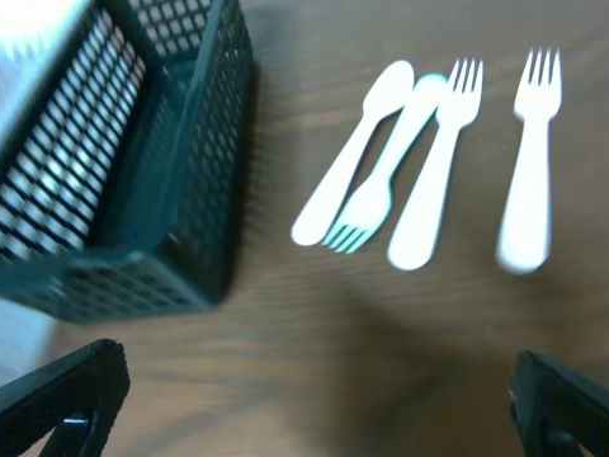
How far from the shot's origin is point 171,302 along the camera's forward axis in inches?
8.53

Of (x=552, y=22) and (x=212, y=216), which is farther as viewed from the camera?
(x=552, y=22)

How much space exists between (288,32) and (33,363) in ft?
1.10

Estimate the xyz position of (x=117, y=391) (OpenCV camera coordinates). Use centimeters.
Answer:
(-4.3, 3.8, 9.6)

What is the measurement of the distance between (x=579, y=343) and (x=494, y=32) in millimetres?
244

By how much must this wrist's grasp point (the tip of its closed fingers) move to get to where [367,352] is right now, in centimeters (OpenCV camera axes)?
(2.8, 2.6, 10.5)

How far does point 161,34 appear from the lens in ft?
1.22

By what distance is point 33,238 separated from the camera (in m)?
0.24

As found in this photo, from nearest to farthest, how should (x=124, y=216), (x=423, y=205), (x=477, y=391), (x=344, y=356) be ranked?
(x=477, y=391)
(x=344, y=356)
(x=423, y=205)
(x=124, y=216)

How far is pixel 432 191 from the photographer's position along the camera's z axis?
0.24m

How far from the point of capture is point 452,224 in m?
0.23

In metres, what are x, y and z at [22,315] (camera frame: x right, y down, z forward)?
(-0.175, 0.054, 0.258)

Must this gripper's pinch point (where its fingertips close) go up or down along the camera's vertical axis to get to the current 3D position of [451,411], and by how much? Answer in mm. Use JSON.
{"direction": "down", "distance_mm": 45}

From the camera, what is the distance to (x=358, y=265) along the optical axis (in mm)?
228

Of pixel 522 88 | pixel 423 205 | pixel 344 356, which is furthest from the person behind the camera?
pixel 522 88

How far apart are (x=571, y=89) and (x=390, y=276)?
0.578 feet

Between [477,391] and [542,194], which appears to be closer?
[477,391]

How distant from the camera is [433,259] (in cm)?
21.8

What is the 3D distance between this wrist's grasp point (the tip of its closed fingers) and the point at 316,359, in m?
0.11

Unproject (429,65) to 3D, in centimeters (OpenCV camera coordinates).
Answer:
(9.5, -12.4, 30.8)

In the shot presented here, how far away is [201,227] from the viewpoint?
0.20m

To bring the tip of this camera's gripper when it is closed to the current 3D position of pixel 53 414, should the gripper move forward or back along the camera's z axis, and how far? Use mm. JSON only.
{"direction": "back", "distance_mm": 22}

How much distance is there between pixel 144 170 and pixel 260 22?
203mm

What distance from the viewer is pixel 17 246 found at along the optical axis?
0.763ft

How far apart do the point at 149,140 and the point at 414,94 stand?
21.5 cm

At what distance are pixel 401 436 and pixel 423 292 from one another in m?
0.07
